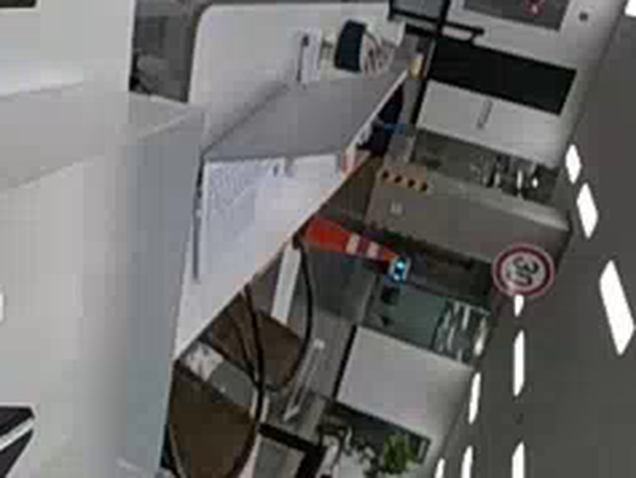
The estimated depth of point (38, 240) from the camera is 38 centimeters.
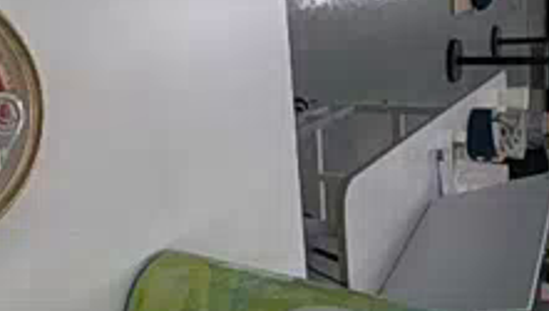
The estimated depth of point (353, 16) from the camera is 258 centimeters.
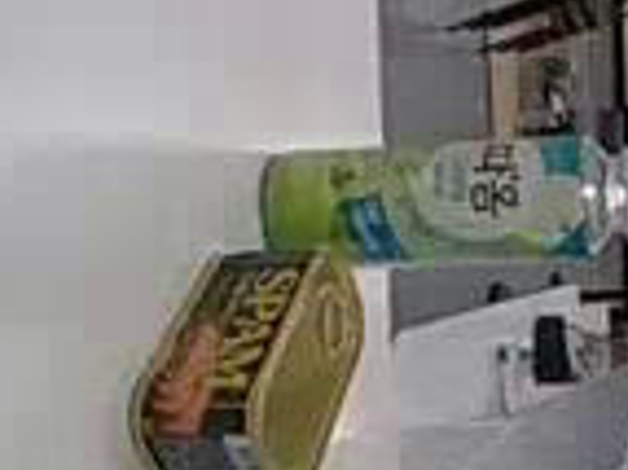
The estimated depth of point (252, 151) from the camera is 44 centimeters.
